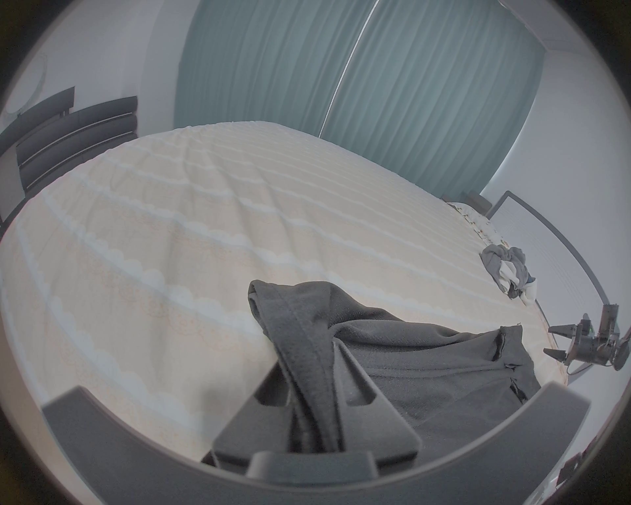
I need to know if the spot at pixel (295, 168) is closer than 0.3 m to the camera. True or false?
False.
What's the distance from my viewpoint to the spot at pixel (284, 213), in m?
0.234
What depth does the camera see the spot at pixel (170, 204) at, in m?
0.168
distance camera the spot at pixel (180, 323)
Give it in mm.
97
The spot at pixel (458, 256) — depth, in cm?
39.9
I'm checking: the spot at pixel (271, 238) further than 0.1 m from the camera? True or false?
True.
